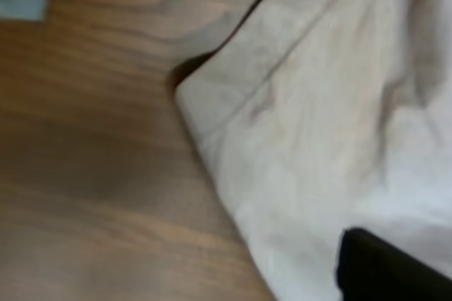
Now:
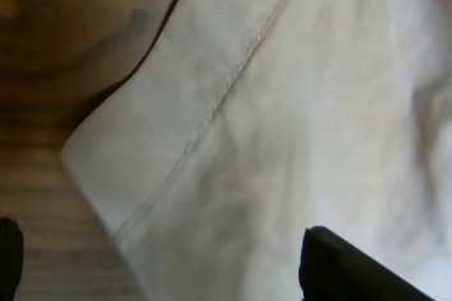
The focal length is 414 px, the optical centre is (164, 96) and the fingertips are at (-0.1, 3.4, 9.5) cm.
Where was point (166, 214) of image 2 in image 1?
[231, 130]
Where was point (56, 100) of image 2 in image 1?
[174, 56]
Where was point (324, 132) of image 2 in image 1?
[325, 102]
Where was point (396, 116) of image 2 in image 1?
[370, 99]
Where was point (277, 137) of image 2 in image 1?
[298, 99]
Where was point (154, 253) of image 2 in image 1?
[221, 149]
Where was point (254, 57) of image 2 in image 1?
[292, 50]
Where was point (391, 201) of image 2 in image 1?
[358, 151]
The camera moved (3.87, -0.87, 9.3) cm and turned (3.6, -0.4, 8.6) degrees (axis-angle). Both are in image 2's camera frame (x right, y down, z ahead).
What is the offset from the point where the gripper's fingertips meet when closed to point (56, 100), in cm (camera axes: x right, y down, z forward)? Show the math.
Match in image 1: (174, 56)
Lens distortion: small
Without the rotation = (174, 56) rotated by (-3.6, 0.4, -8.6) degrees = (173, 81)
Disparity in x = 173 - 56 = 117 px
Pixels from centre = 173 - 164 = 9 px
Depth = (focal length · move right - pixels from centre · move ahead) / disparity = (414 · 3.87 - 9 · 9.3) / 117 = (1602.18 - 83.7) / 117 = 1518.48 / 117 = 13.0 cm
Right of the camera = (x - centre x) · depth / focal length = (56 - 164) · 13.0 / 414 = -3.4 cm
Down from the camera = (y - centre y) · depth / focal length = (100 - 96) · 13.0 / 414 = 0.1 cm
Offset = (right, down, depth) - fingertips = (-3.4, 0.1, 13.0) - (-0.1, 3.4, 9.5) = (-3.3, -3.3, 3.5) cm
Between the fingers? no
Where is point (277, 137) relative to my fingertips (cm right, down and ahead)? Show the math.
Match in image 1: (298, 99)
Lens distortion: small
Without the rotation = (298, 99) rotated by (-3.6, 0.4, -8.6) degrees = (302, 105)
Disparity in y = 105 - 137 = -32 px
Pixels from centre = 105 - 96 = 9 px
Depth = (focal length · move down - pixels from centre · move ahead) / disparity = (414 · (-0.87) - 9 · 9.3) / (-32) = (-360.18 - 83.7) / (-32) = -443.88 / (-32) = 13.9 cm
Right of the camera = (x - centre x) · depth / focal length = (277 - 164) · 13.9 / 414 = 3.8 cm
Down from the camera = (y - centre y) · depth / focal length = (137 - 96) · 13.9 / 414 = 1.4 cm
Offset = (right, down, depth) - fingertips = (3.8, 1.4, 13.9) - (-0.1, 3.4, 9.5) = (3.9, -2.0, 4.4) cm
Between the fingers? no
